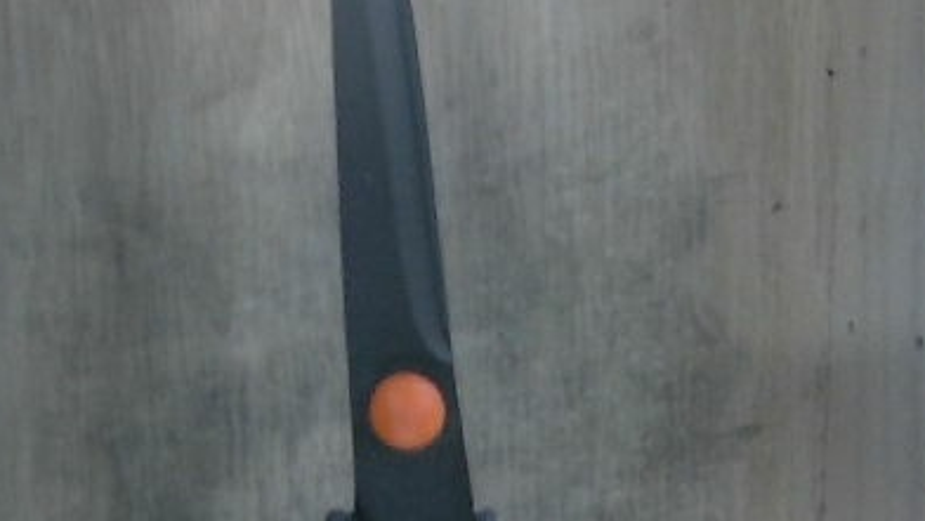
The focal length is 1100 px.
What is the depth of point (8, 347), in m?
0.177
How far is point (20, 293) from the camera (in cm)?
17.6
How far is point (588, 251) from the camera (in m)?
0.191
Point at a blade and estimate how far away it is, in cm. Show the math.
Pixel: (409, 493)
Edges: (341, 182), (430, 177)
Size in pixels = sqrt((430 - 341)**2 + (182 - 177)**2) = 89 px
Physical size ~ 1.2 cm
Depth = focal length * physical size / size in pixels = 1100 * 1.2 / 89 = 14.8 cm
